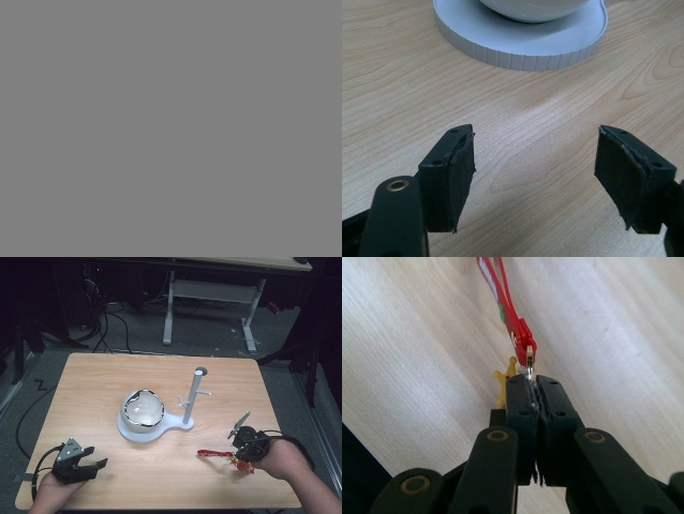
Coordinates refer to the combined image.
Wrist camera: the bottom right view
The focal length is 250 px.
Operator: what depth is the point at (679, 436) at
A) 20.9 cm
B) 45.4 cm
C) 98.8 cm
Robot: A) 20.9 cm
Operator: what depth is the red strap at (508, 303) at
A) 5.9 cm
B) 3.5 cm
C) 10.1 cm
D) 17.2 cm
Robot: D) 17.2 cm
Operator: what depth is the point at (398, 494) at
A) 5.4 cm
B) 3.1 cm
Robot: A) 5.4 cm
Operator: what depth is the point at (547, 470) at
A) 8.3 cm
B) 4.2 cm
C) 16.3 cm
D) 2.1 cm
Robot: A) 8.3 cm
